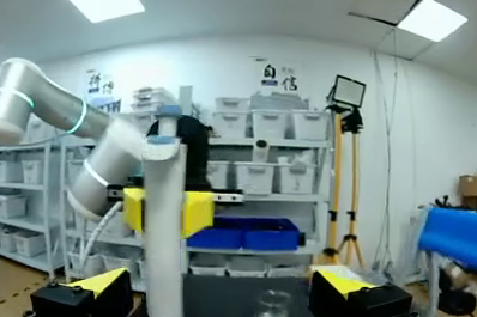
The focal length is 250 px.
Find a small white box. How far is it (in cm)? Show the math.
Position in the image: (254, 176)
Edges: (237, 177), (273, 179)
Size in the image = √((273 − 237)² + (179 − 177)²) = 36 px
Actual size ≈ 26.0 cm
Distance from the camera = focal length × actual size / size in the image = 250 × 26.0 / 36 = 180.6 cm
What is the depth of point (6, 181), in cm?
214.4
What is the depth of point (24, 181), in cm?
205.4
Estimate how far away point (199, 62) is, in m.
2.452
